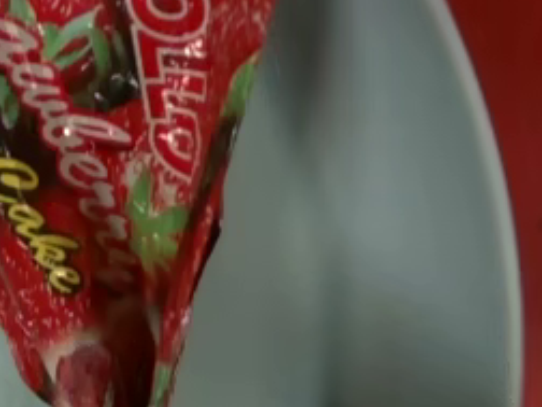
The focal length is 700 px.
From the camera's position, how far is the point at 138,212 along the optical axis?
0.235 feet

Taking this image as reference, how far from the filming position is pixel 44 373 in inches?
3.01

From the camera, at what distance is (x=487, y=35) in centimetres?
9.4

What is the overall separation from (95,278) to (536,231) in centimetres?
5.9

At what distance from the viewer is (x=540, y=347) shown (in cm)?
10.3

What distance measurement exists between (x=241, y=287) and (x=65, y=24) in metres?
0.04

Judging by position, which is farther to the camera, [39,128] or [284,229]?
[284,229]

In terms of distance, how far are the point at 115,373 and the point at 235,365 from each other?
22 mm

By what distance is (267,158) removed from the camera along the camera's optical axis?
3.51 inches

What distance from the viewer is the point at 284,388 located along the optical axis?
93mm

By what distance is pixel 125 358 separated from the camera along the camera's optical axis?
7.6 cm

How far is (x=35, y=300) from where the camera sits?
0.07 metres

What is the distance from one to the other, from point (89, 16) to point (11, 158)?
0.054 ft

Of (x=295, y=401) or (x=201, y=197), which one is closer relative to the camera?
(x=201, y=197)

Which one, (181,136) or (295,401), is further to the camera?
(295,401)

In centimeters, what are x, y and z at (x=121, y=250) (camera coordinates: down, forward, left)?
(0.5, 7.3, 1.6)

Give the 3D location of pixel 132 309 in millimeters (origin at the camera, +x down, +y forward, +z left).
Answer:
(12, 75, 15)

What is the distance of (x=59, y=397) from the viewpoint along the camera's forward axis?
0.08 metres

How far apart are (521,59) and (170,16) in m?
0.05

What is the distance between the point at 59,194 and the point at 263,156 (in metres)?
0.03

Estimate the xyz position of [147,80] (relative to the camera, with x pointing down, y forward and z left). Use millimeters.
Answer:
(-12, 67, 12)
